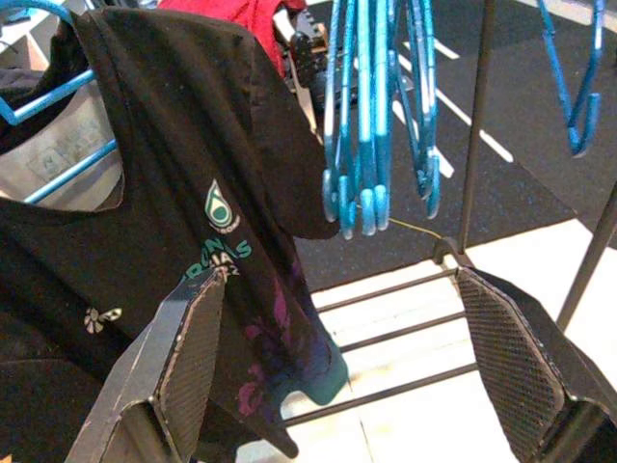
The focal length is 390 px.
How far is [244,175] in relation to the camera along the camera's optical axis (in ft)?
1.182

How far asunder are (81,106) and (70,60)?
1.23 inches

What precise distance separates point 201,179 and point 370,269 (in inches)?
27.28

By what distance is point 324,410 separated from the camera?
808 mm

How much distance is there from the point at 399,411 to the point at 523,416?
80.3 cm

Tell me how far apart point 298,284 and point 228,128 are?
27.4cm

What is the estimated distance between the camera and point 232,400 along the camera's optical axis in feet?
1.644

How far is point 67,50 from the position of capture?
269 mm

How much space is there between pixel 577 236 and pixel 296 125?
0.881m

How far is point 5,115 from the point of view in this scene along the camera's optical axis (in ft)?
0.798

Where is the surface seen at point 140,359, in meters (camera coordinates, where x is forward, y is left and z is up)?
(0.074, 0.032, -0.025)

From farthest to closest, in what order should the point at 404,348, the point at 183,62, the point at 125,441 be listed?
the point at 404,348
the point at 183,62
the point at 125,441

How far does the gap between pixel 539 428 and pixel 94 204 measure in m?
0.332

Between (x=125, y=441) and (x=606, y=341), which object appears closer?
(x=125, y=441)

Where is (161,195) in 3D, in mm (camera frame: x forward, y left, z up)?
(329, 125, 28)

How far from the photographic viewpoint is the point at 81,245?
30.2cm

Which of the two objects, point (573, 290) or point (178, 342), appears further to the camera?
point (573, 290)

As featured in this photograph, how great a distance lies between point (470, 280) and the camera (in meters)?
0.103

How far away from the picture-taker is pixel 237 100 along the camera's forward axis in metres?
0.321

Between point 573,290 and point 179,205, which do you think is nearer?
point 179,205

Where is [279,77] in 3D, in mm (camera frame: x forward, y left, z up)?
(340, 26, 132)

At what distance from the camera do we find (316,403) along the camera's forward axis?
31.45 inches

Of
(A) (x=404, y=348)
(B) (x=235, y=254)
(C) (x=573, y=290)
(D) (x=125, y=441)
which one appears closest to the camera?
(D) (x=125, y=441)
